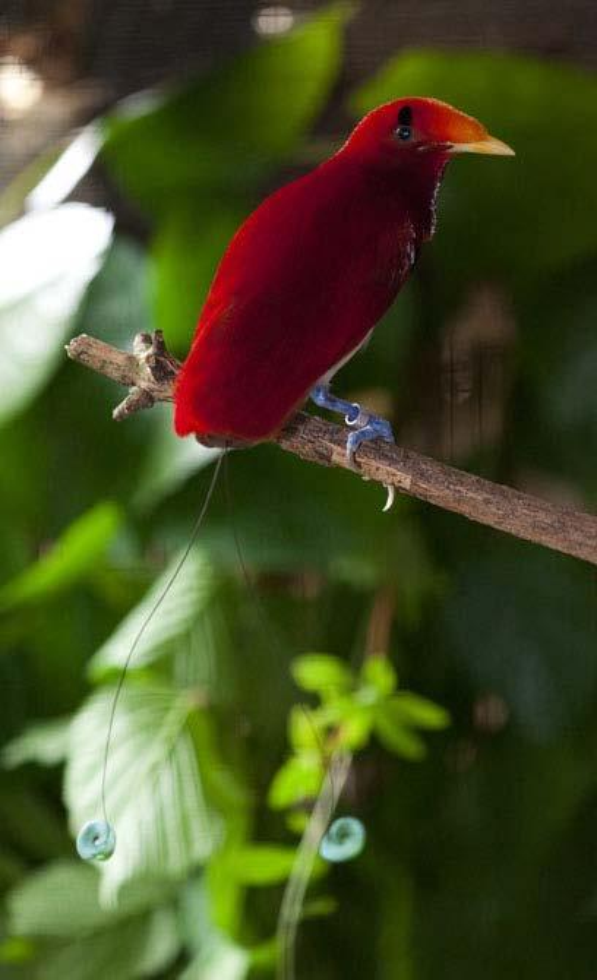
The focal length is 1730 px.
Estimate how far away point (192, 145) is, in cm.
86.2
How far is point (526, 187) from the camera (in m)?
0.839
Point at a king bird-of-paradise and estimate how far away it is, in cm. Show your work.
Position in the image: (321, 277)
Edge pixels: (201, 441), (444, 104)
Span in the image = sqrt((444 - 201)^2 + (441 - 104)^2) = 415 px
Physical span: about 14.0 cm
Distance from the camera = focal length * physical span / span in the image = 1730 * 14.0 / 415 = 58.4 cm
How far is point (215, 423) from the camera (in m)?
0.574
